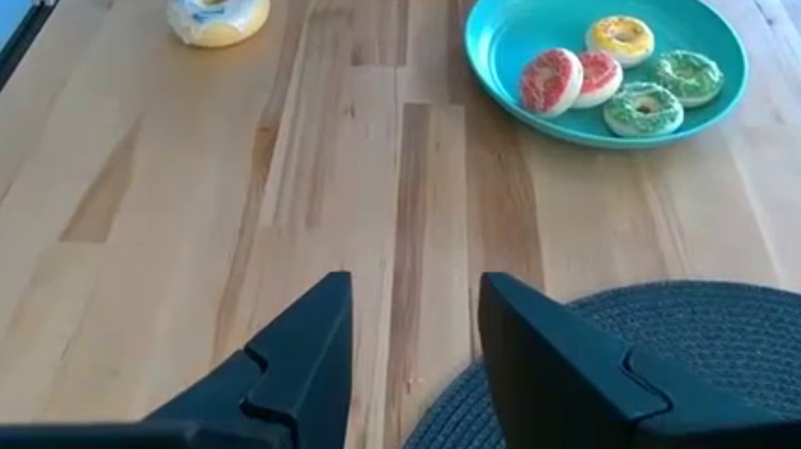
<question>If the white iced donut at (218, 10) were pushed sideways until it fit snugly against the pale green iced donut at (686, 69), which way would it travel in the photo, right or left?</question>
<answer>Right</answer>
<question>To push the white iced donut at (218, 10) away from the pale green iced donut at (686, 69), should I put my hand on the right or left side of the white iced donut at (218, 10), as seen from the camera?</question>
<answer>Right</answer>
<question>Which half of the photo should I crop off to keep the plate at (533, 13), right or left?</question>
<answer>Left</answer>
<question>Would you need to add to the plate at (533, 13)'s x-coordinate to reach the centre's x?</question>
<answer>No</answer>
